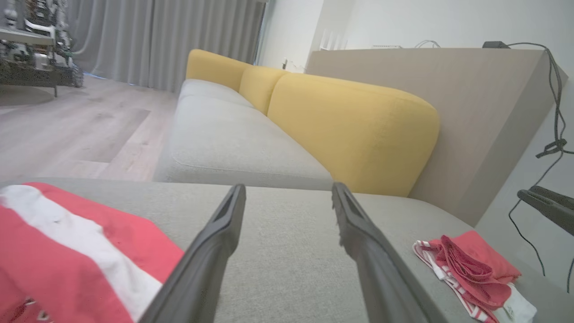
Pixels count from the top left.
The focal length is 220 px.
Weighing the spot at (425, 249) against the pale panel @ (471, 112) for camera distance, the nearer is the spot at (425, 249).
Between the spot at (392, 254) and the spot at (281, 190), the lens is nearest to the spot at (392, 254).
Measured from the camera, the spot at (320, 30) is 1697 mm away.
